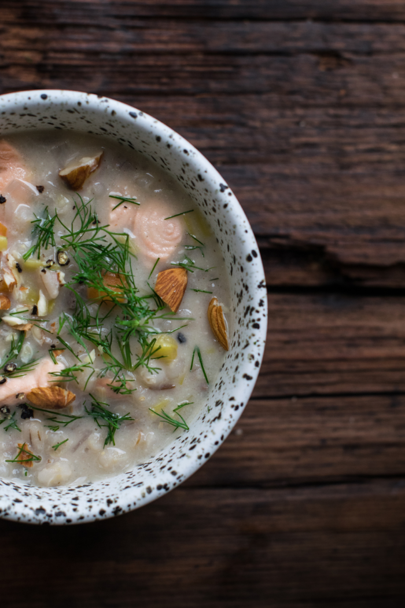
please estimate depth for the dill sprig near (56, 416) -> 25.8 cm
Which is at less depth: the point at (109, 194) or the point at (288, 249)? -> the point at (109, 194)
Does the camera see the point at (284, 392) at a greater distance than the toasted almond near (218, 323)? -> yes
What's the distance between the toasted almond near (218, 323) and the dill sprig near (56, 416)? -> 6.9 cm
